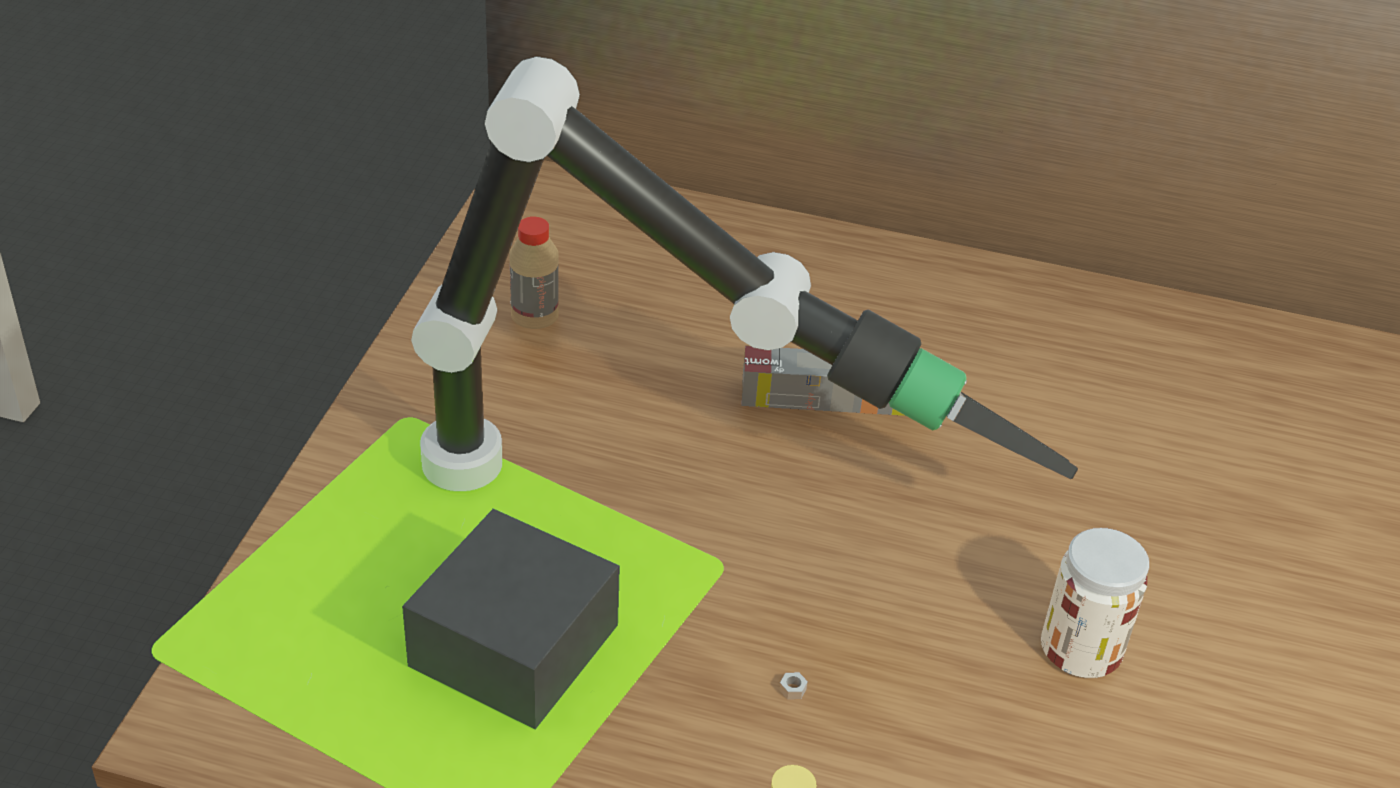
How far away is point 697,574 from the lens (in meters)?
1.524

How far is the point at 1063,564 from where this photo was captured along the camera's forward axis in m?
1.422

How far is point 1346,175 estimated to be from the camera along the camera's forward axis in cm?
172.6

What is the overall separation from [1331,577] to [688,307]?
667 mm

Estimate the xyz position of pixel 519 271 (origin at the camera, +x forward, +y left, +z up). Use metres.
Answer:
(1.717, 0.176, 0.119)

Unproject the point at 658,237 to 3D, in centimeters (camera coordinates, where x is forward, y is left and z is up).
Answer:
(138.6, 3.3, 12.3)

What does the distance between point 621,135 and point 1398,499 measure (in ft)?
2.880

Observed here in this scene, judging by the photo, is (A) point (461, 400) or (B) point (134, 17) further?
(B) point (134, 17)

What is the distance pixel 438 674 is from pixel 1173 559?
2.144 feet

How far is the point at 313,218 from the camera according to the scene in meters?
3.113

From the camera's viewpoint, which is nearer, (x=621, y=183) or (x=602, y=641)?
(x=621, y=183)

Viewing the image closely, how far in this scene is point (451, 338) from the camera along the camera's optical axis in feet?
4.813

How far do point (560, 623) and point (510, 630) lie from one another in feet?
0.129

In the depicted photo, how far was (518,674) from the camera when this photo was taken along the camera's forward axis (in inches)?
53.39

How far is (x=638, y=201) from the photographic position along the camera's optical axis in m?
1.364

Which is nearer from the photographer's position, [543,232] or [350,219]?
[543,232]

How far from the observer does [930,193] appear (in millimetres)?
1870
